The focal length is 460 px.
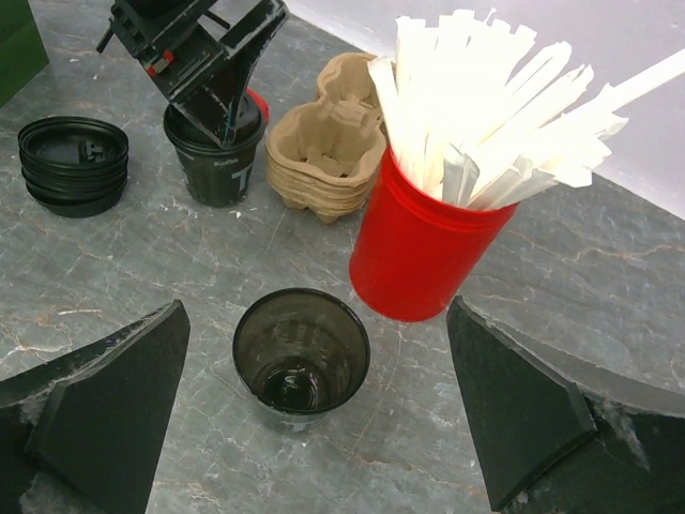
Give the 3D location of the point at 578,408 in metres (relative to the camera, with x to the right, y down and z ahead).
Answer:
(0.038, 0.024, 0.076)

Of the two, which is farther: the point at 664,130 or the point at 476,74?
the point at 664,130

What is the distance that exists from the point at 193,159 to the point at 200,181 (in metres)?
0.031

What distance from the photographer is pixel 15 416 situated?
0.064 meters

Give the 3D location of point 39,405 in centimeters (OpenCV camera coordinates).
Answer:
(-4.7, 2.3, 6.9)

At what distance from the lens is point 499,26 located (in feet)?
1.069

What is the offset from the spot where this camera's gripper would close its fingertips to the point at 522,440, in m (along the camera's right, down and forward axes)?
(0.045, 0.020, -0.053)

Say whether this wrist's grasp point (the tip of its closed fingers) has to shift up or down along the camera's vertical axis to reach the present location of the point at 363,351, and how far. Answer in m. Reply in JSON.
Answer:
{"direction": "down", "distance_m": 0.046}

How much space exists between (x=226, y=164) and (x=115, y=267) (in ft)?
0.455

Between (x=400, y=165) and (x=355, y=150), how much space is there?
15.2 centimetres

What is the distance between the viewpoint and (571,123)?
295 millimetres

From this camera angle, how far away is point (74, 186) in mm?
402

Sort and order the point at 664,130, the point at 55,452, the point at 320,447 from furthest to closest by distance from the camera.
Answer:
the point at 664,130 → the point at 320,447 → the point at 55,452

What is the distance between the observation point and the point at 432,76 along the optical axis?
0.319 metres

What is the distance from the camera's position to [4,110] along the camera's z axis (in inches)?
19.87

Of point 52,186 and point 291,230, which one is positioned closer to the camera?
point 52,186

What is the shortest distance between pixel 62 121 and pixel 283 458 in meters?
0.377

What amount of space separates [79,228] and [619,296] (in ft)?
1.812

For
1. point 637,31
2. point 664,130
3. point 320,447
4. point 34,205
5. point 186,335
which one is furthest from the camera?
point 664,130

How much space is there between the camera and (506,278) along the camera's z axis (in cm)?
48.6

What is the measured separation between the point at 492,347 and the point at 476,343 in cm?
1.2

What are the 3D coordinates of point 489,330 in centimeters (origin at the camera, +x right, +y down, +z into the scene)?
(3.6, 1.8, 11.5)

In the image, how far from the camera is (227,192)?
45.3cm

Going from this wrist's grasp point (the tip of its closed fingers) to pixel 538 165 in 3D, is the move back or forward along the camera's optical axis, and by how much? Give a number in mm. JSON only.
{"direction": "forward", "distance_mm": 115}

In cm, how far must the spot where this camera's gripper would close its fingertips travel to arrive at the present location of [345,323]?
18.0

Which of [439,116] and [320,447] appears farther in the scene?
[320,447]

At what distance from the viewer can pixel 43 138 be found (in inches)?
16.75
